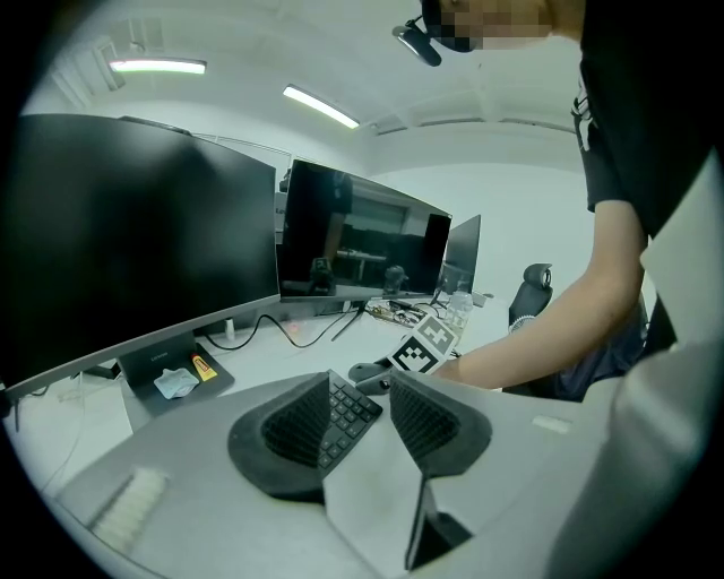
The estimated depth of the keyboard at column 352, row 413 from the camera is 10 in.
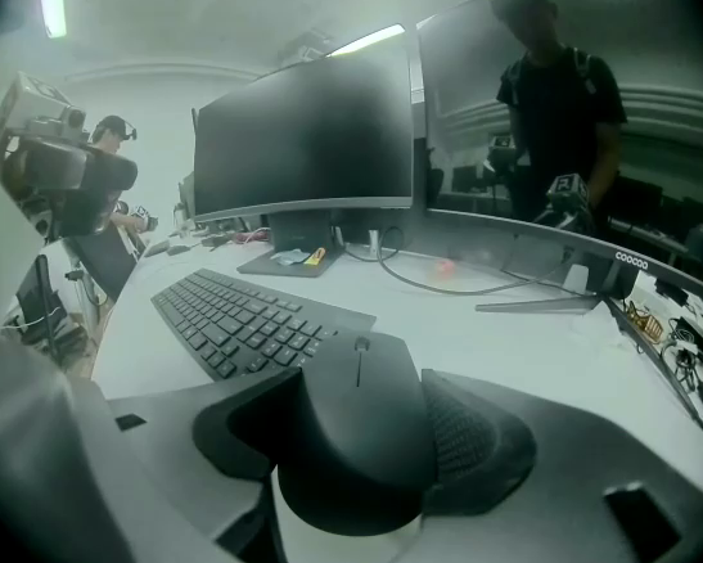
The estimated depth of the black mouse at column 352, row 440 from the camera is 3 in.
